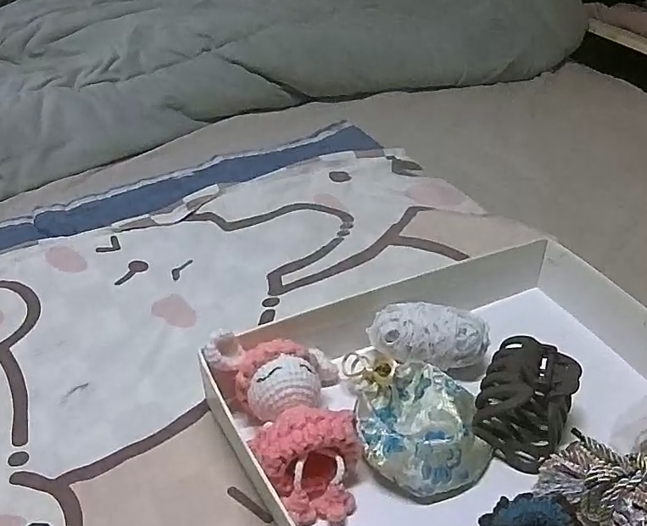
> Which is further off, the point at (354,400) or the point at (565,263)? Tell me briefly.
The point at (565,263) lies farther out.
> Next: the point at (109,125) or the point at (52,299), which is closer to the camera? Tell me briefly.
Should be the point at (52,299).
> Where along the depth axis is the point at (592,263), counting from the camera? No need to be exact. Tell me briefly.
62 cm.
> how far the point at (109,125) from the point at (233,389)
No need to be exact. Tell me briefly.
Close to 50 cm.
> Need the closer of the point at (233,389) and the point at (460,21) to the camera. Tell me briefly.
Looks like the point at (233,389).
> Could you tell me how far apart the point at (354,400) and the point at (52,299) really are? No need to be exact. Tell me briefly.
The distance is about 27 cm.
